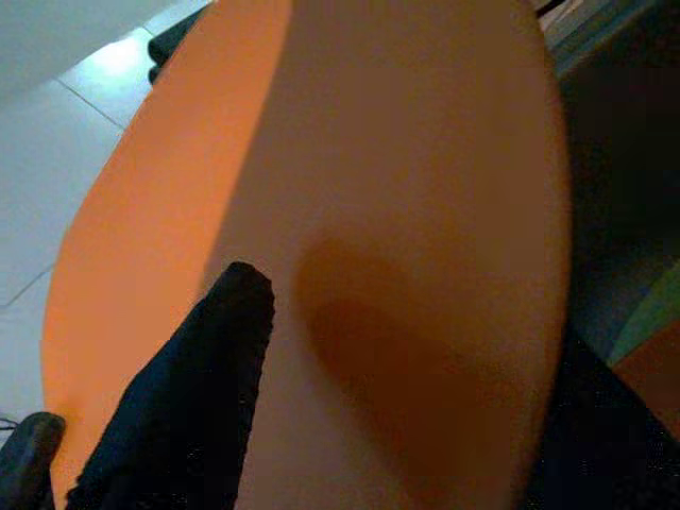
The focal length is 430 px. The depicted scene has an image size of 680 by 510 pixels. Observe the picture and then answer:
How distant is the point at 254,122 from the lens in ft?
0.522

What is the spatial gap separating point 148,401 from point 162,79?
21.4cm

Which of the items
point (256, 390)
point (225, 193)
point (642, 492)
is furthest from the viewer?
point (225, 193)

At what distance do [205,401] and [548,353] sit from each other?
5.2 centimetres

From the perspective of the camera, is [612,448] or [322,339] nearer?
[612,448]

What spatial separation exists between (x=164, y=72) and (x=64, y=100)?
0.899 m

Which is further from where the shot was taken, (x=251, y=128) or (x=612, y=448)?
(x=251, y=128)

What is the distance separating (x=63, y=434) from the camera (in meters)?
0.178

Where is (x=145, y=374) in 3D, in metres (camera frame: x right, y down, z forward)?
(-0.031, 0.020, 0.068)

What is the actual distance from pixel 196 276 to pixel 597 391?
0.432ft

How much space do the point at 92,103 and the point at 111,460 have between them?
1102 mm

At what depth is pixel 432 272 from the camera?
0.248ft

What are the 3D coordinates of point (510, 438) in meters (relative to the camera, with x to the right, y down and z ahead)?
(0.025, 0.027, 0.061)

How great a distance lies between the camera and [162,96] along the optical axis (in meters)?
0.224

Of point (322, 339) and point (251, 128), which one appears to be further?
point (251, 128)

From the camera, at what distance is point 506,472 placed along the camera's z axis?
0.060 meters

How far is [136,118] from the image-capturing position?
0.768 ft

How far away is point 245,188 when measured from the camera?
15.0 cm

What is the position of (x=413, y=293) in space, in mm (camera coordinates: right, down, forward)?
(14, 8, 76)

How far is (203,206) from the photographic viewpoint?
168mm

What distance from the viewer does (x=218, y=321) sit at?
0.251 feet

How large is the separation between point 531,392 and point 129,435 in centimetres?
5.8

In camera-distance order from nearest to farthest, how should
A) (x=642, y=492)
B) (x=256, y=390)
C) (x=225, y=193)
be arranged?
(x=642, y=492)
(x=256, y=390)
(x=225, y=193)
